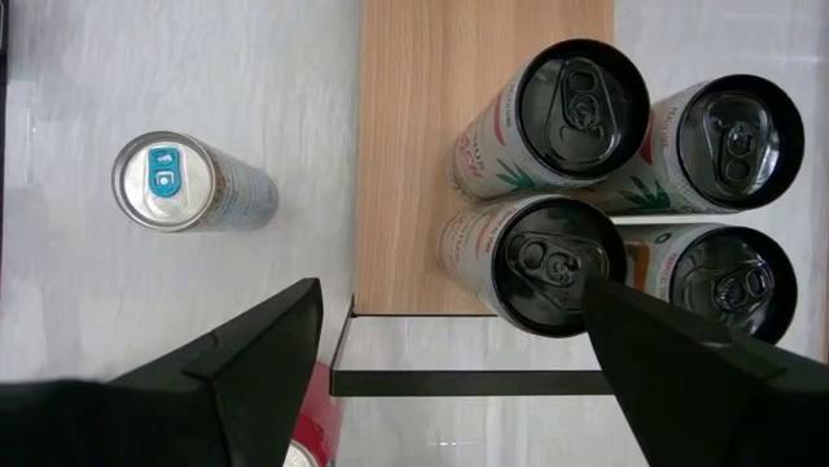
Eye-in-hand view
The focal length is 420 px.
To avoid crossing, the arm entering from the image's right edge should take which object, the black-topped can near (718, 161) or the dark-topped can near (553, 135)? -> The black-topped can.
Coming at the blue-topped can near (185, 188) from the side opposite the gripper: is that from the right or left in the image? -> Left.
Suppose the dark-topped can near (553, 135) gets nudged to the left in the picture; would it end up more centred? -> Yes.
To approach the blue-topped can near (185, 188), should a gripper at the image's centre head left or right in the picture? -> Left.
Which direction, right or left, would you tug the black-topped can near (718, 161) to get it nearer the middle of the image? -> Left.
